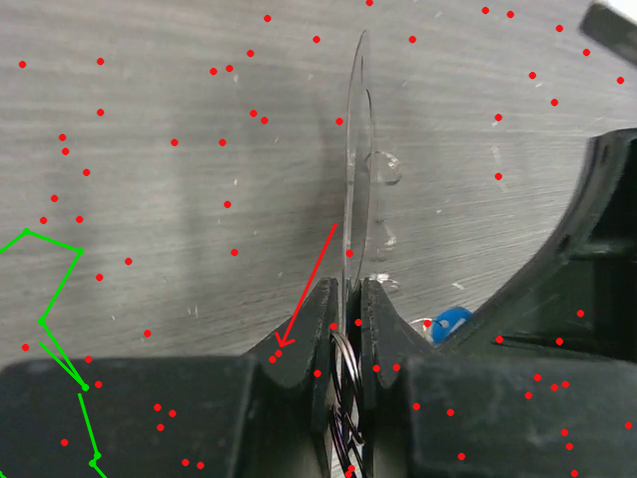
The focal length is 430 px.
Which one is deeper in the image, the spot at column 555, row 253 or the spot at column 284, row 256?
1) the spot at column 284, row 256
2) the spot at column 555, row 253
1
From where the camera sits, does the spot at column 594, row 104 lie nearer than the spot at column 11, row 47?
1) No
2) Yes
1
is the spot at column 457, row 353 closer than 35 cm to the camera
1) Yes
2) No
1
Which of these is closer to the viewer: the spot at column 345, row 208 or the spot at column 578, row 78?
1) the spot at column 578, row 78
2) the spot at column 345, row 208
2
